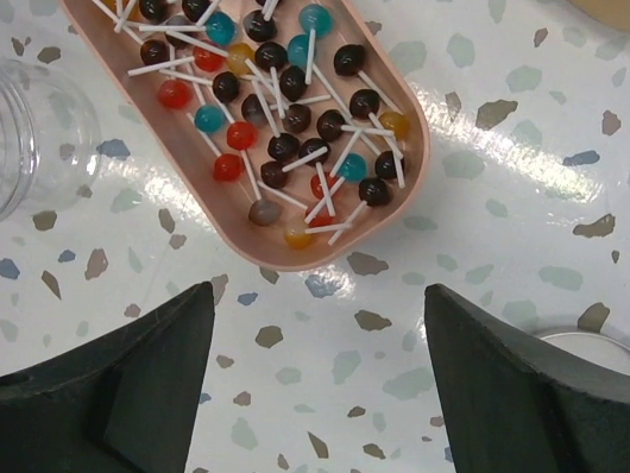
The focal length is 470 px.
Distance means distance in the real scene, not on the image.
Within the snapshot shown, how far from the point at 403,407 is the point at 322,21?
20.0 cm

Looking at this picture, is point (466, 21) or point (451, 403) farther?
point (466, 21)

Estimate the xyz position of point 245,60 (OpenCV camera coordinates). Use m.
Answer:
(-0.033, -0.083, 0.221)

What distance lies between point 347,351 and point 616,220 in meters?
0.148

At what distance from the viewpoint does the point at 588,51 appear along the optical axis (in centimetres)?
21.0

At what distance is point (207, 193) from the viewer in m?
0.215

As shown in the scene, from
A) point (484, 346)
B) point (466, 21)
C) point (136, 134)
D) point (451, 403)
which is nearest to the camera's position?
point (484, 346)

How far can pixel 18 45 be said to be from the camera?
0.836ft

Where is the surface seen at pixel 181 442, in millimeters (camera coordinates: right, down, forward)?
(-33, 51, 116)

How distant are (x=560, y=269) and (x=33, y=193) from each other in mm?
289

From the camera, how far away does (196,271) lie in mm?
259

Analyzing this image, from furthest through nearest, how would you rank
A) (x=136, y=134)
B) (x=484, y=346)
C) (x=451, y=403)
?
(x=136, y=134) > (x=451, y=403) > (x=484, y=346)

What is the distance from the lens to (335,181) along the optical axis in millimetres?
222

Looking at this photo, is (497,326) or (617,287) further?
(617,287)

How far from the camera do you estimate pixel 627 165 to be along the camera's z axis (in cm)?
21.5

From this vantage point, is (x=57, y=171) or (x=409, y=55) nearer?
(x=409, y=55)

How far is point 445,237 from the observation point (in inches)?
9.23

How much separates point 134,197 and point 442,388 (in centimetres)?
19.8

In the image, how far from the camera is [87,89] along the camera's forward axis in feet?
0.829

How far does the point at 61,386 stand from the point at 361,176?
0.565 ft

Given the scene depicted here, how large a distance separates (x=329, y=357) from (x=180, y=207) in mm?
115

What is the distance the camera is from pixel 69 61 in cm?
25.1

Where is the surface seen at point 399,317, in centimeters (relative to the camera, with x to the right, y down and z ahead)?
(4.5, 4.3, 24.5)
